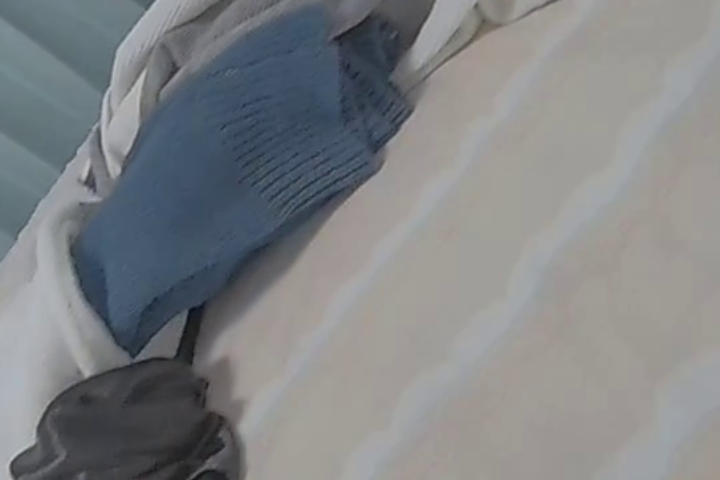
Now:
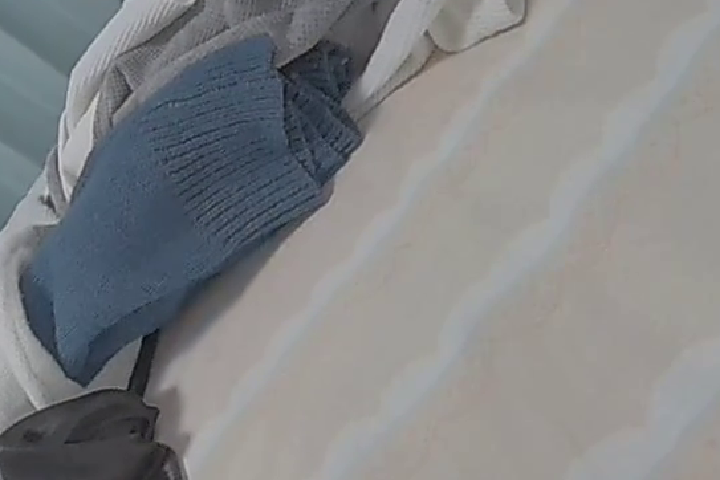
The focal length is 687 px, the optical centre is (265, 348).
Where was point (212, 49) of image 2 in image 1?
[266, 21]
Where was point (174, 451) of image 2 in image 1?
[228, 418]
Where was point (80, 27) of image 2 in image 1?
[98, 26]
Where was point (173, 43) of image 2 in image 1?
[221, 18]
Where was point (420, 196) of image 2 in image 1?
[478, 157]
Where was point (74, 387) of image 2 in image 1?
[124, 356]
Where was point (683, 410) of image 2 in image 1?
out of view
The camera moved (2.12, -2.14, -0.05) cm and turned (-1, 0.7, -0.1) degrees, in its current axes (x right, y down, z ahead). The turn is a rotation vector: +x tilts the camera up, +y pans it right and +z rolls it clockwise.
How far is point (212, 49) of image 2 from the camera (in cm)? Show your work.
Same point in image 1: (266, 21)
Lens distortion: too large to triangulate
Depth by eye ≈ 30.3 cm
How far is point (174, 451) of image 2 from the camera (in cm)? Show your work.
Same point in image 1: (228, 418)
Lens distortion: small
Without the rotation = (228, 418) rotated by (1, -0.7, 0.1) degrees = (220, 406)
Parallax in x = 220 − 174 = 46 px
Pixels from centre = 220 − 265 = -45 px
Depth = (focal length × move right − pixels from centre × move ahead) / parallax = (687 × 2.12 − (-45) × (-0.05)) / 46 = (1456.44 − 2.25) / 46 = 1454.19 / 46 = 31.6 cm
